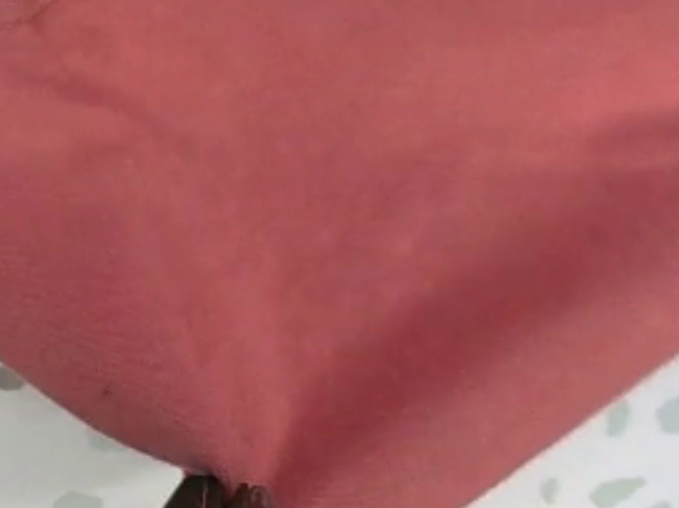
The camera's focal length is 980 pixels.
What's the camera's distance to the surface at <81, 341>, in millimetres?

170 mm.

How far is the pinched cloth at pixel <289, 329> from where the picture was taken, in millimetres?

188 mm.

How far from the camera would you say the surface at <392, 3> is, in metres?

0.178 m.

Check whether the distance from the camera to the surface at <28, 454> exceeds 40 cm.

No.

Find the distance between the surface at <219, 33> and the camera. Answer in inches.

6.7 in.

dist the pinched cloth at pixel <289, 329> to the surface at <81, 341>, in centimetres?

4.0 cm.

